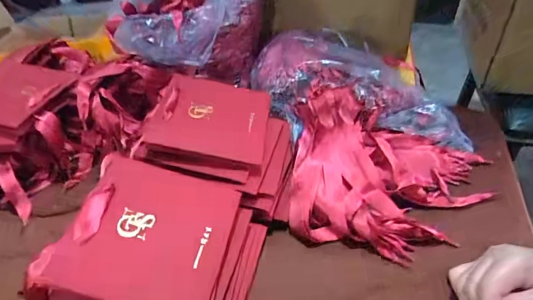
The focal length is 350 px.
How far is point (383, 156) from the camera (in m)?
0.464
